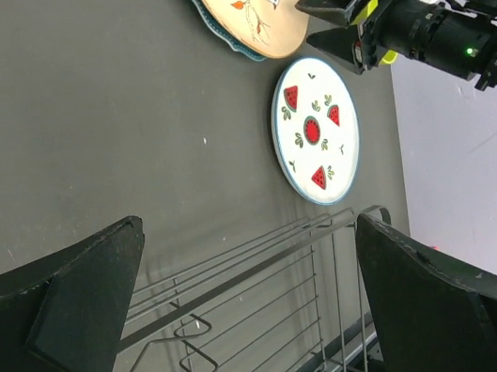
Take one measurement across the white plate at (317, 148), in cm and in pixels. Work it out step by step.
Real size ≈ 20.4 cm
Edge pixels: (315, 58), (315, 203)
Apparent size = 203 - 58 = 145 px
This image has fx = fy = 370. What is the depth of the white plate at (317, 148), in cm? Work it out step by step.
Depth = focal length · real size / apparent size = 370 · 20.4 / 145 = 52.1 cm
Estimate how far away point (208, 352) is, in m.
0.371
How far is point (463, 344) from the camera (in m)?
0.073
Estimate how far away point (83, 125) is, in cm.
29.6
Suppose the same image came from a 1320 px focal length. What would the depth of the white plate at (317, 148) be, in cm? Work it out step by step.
Depth = focal length · real size / apparent size = 1320 · 20.4 / 145 = 185.7 cm
